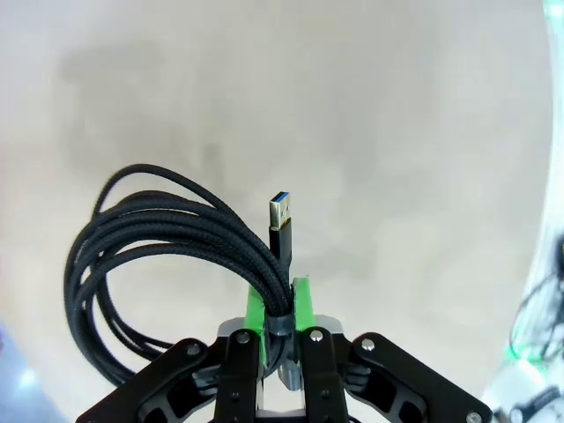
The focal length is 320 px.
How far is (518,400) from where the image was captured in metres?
0.435

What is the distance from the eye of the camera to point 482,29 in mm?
182

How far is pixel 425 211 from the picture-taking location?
0.765 ft

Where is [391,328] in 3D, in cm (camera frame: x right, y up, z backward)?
(10.2, -10.2, -27.3)

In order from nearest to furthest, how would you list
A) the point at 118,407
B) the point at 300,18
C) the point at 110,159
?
the point at 118,407 < the point at 300,18 < the point at 110,159

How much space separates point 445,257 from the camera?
0.817ft

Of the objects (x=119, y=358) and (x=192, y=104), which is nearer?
(x=192, y=104)

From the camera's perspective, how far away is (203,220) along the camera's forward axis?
0.389ft

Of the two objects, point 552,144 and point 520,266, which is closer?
point 552,144

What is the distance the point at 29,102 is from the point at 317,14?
0.749ft

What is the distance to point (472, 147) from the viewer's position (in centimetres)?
21.6

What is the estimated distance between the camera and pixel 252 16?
179 mm

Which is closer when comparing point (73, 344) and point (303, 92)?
point (303, 92)

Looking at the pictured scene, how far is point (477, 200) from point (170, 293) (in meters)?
0.266

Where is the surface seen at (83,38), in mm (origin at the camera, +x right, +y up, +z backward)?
(-143, 130, -173)

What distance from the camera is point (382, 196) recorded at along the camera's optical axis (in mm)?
227

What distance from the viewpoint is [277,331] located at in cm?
13.4

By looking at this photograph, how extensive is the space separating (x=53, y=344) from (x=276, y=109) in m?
0.335

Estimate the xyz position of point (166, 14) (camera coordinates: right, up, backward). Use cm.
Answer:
(-7.7, 13.6, -17.4)

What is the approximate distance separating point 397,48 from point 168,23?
6.12 inches

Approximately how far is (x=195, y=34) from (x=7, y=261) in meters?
0.278

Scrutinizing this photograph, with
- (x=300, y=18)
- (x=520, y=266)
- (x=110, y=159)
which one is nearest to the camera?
(x=300, y=18)

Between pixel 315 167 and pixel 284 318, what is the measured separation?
11.7 cm
